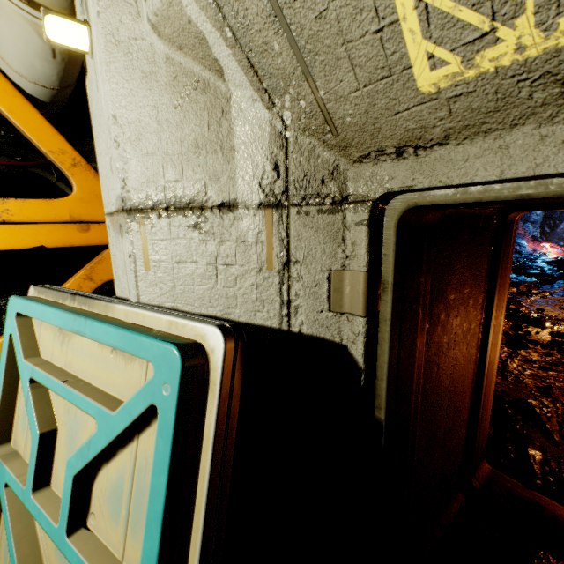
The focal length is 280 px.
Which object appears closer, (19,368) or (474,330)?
(19,368)

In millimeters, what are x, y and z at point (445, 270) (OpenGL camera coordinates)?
(936, 63, -1615)

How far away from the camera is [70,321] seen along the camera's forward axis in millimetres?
1235

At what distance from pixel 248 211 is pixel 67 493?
54.1 inches

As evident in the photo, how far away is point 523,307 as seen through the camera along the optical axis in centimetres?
680

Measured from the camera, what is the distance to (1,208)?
85.4 inches

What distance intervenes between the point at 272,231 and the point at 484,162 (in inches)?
30.1

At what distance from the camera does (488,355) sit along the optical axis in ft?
7.36

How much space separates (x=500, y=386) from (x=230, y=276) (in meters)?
4.26

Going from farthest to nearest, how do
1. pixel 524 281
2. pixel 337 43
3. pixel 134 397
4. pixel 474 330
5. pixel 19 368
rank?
pixel 524 281 > pixel 474 330 > pixel 19 368 > pixel 134 397 > pixel 337 43

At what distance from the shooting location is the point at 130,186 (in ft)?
4.48

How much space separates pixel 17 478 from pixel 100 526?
628 mm

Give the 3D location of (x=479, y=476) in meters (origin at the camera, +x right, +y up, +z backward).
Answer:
(1.76, -1.73, -2.51)

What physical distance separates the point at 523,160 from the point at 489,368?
7.19 ft

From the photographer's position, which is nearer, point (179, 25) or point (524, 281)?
point (179, 25)

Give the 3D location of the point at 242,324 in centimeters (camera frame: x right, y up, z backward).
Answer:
(-19, -21, -137)

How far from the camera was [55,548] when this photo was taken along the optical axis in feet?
4.44

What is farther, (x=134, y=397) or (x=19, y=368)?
(x=19, y=368)

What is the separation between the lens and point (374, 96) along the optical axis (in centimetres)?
85

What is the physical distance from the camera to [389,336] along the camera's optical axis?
122 cm

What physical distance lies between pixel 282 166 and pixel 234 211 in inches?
11.3

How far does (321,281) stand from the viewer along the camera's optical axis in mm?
1233

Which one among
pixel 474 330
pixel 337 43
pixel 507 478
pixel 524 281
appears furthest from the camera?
pixel 524 281
